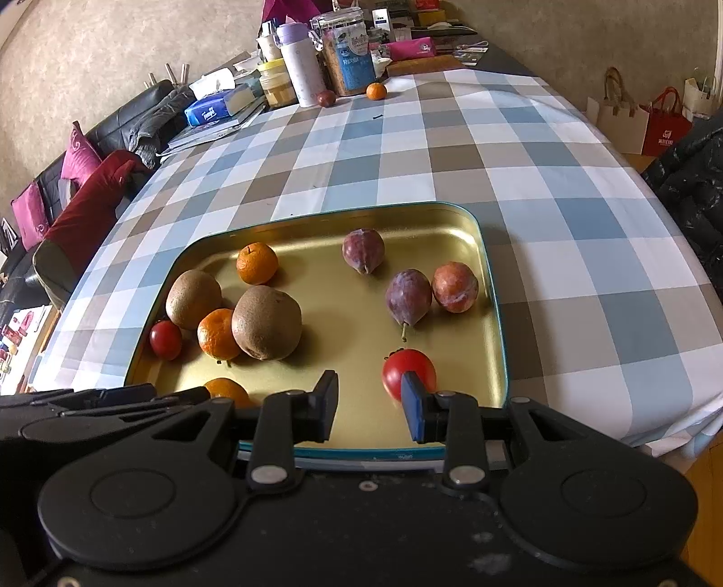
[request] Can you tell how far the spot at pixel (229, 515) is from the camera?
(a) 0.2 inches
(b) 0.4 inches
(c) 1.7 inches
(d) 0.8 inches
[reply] (c) 1.7 inches
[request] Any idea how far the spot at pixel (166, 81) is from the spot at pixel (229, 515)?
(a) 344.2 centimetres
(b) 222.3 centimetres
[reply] (b) 222.3 centimetres
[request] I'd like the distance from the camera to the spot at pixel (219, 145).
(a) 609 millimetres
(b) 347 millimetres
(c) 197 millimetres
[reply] (a) 609 millimetres
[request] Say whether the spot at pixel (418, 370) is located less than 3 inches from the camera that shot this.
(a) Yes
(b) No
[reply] (b) No
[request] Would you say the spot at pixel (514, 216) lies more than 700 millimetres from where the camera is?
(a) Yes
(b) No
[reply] (b) No
